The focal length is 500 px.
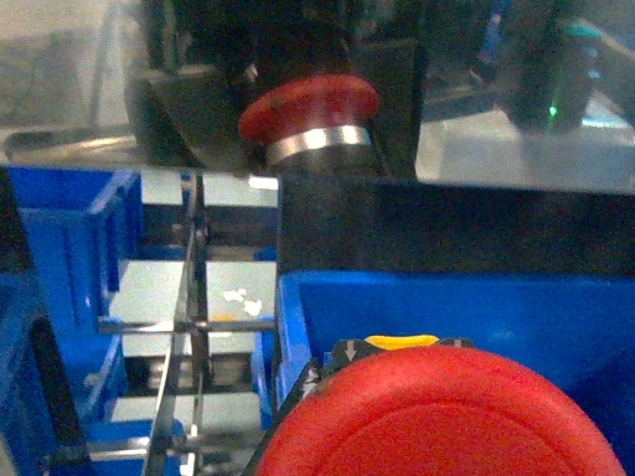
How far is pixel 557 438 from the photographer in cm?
5.1

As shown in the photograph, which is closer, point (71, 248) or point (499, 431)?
point (499, 431)

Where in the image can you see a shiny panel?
(566,77)

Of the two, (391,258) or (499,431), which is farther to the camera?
(391,258)

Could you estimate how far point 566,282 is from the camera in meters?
0.448

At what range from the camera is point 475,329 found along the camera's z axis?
17.90 inches

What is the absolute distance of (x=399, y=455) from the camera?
2.35 inches

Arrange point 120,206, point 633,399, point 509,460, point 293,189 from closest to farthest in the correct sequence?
point 509,460 → point 293,189 → point 633,399 → point 120,206

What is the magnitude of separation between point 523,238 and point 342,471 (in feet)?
1.393

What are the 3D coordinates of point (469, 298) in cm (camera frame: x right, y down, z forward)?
(13.5, 5.4, 43.7)

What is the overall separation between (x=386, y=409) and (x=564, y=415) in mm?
24

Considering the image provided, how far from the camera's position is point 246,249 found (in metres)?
0.926

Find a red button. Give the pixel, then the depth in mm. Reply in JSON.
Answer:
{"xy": [440, 449], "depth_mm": 59}

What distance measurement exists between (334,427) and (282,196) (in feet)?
1.135

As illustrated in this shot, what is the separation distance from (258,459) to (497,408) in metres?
0.033

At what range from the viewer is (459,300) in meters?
0.437

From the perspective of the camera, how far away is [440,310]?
43.9 centimetres

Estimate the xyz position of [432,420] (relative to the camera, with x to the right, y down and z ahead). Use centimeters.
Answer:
(1.4, 2.2, 5.9)

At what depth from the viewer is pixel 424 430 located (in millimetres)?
59
